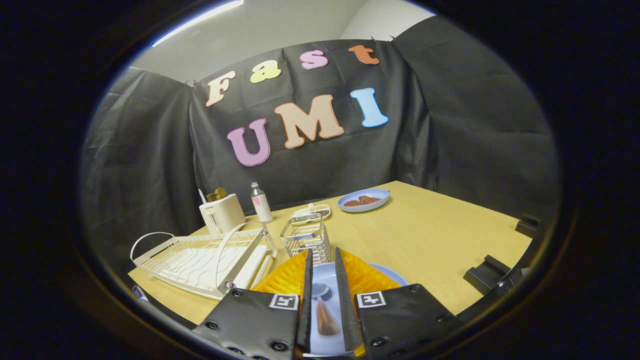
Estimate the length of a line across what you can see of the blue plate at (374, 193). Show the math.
True span ~ 19.0 cm
Opposite edges: (338, 204), (388, 196)
Span in the image = sqrt((388 - 338)**2 + (204 - 196)**2) = 51 px
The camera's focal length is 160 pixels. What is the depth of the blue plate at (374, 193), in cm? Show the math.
Depth = focal length * true span / span in the image = 160 * 19.0 / 51 = 59.6 cm
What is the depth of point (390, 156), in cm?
83.9
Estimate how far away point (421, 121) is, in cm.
78.6
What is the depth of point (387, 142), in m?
0.839
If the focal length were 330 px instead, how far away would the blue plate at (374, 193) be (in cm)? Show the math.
Depth = focal length * true span / span in the image = 330 * 19.0 / 51 = 122.9 cm
